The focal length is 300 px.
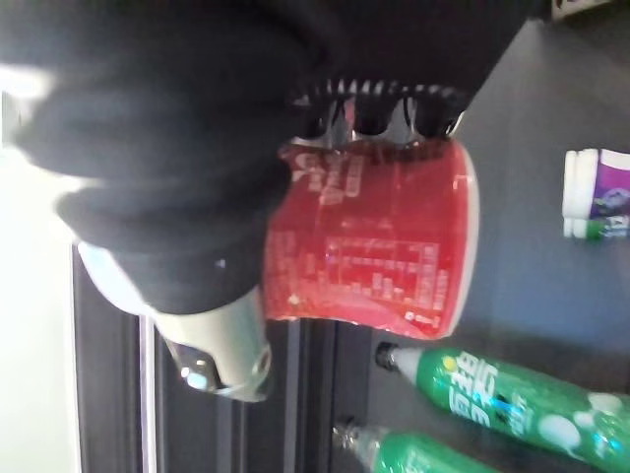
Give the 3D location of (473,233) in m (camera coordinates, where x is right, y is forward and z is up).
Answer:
(0.046, 0.082, 0.004)

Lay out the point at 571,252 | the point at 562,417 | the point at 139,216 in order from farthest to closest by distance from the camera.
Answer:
the point at 571,252, the point at 562,417, the point at 139,216

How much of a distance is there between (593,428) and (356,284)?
246 mm

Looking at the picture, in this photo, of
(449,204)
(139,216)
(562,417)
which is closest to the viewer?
(139,216)

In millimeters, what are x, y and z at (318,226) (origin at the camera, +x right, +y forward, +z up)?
(3, 85, 6)

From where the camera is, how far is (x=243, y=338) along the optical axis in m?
0.073

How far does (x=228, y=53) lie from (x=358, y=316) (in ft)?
0.242

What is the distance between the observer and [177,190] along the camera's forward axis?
0.151ft

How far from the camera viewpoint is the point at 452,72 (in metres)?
0.069

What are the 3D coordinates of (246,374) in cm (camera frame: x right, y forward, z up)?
(-1.6, 8.0, -3.4)

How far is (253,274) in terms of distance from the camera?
66 millimetres

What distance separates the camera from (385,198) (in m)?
0.084

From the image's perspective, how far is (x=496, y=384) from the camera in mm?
252

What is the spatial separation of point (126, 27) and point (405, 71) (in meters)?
0.057

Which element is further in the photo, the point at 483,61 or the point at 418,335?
the point at 418,335

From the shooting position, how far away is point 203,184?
47 mm

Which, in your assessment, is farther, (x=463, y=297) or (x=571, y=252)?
(x=571, y=252)

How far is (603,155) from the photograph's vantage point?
24.9 centimetres

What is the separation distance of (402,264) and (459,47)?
52 millimetres

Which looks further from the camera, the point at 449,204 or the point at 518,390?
the point at 518,390

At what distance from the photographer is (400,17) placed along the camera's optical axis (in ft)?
0.175
